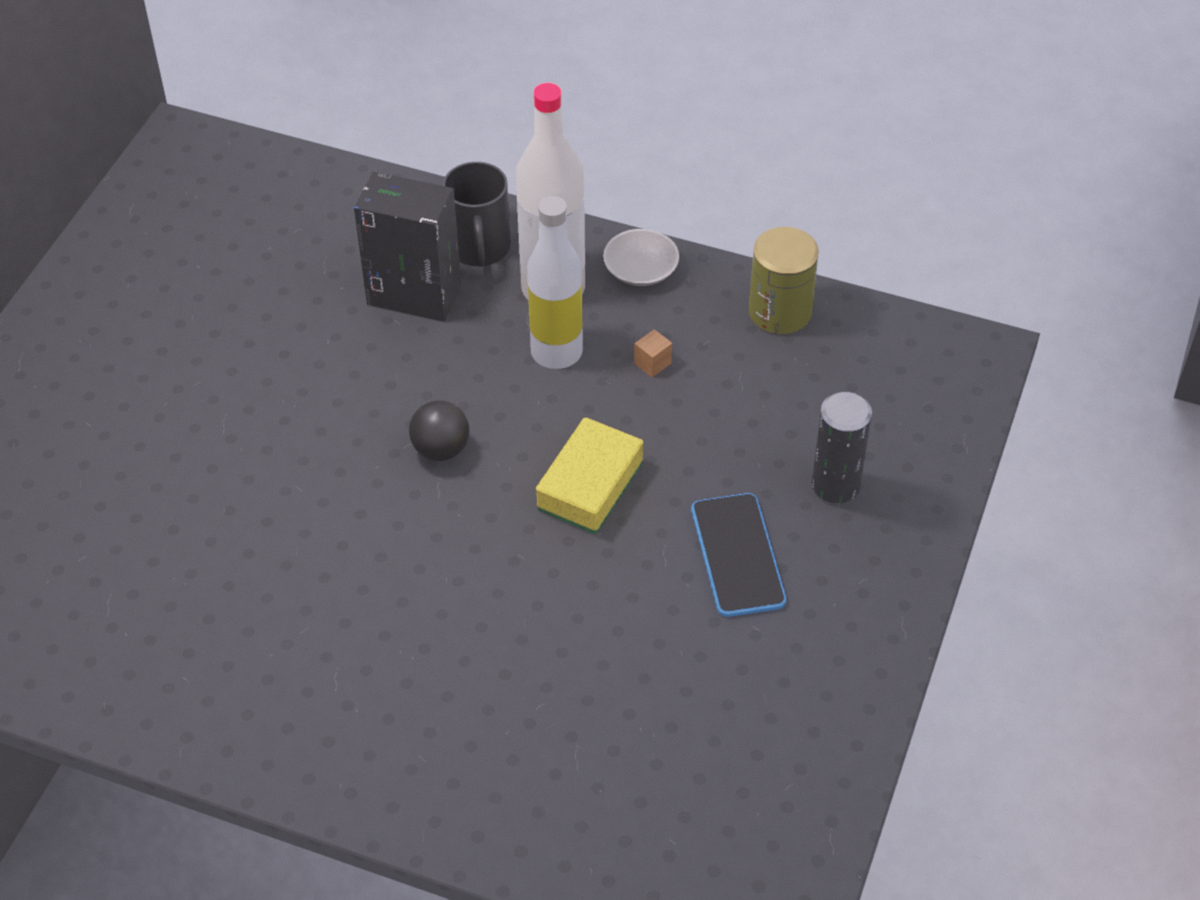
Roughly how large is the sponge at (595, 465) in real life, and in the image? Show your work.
Physical span: about 11.9 cm
Edge pixels: (561, 519), (618, 431)
Apparent span = sqrt((618 - 561)^2 + (519 - 431)^2) = 105 px
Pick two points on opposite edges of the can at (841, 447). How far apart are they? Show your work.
Physical span: about 5.1 cm
Edge pixels: (817, 444), (865, 451)
Apparent span = sqrt((865 - 817)^2 + (451 - 444)^2) = 49 px
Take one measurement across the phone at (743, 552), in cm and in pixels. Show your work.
Physical span: about 7.3 cm
Edge pixels: (705, 563), (770, 546)
Apparent span = sqrt((770 - 705)^2 + (563 - 546)^2) = 67 px
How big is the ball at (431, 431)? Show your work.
Physical span: about 6.5 cm
Edge pixels: (409, 431), (469, 431)
Apparent span = 469 - 409 = 60 px
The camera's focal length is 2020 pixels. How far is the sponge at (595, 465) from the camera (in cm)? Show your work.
Distance = focal length * physical span / apparent span = 2020 * 11.9 / 105 = 228.9 cm
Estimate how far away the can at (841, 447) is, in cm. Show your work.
Distance = focal length * physical span / apparent span = 2020 * 5.1 / 49 = 210.2 cm
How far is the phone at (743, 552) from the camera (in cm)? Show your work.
Distance = focal length * physical span / apparent span = 2020 * 7.3 / 67 = 220.1 cm
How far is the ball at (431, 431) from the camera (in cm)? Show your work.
Distance = focal length * physical span / apparent span = 2020 * 6.5 / 60 = 218.8 cm
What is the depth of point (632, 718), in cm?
203.3
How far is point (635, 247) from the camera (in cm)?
243.7
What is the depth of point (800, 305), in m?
2.322
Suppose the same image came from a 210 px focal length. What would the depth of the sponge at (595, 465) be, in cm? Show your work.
Distance = focal length * physical span / apparent span = 210 * 11.9 / 105 = 23.8 cm
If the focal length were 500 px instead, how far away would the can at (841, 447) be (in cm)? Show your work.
Distance = focal length * physical span / apparent span = 500 * 5.1 / 49 = 52.0 cm
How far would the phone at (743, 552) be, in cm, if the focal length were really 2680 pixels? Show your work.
Distance = focal length * physical span / apparent span = 2680 * 7.3 / 67 = 292.0 cm
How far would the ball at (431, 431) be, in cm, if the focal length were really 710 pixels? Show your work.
Distance = focal length * physical span / apparent span = 710 * 6.5 / 60 = 76.9 cm
